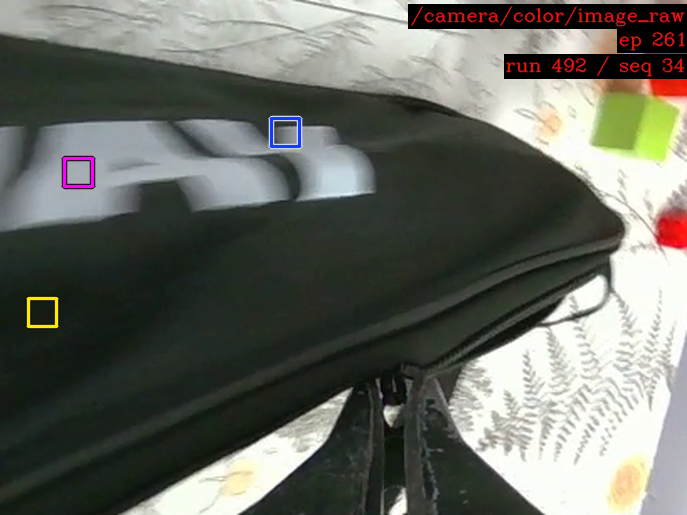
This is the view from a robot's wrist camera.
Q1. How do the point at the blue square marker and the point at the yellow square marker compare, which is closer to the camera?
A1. the point at the yellow square marker

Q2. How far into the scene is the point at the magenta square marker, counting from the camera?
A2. 17.7 centimeters

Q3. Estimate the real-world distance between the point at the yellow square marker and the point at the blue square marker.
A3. 8.4 centimeters

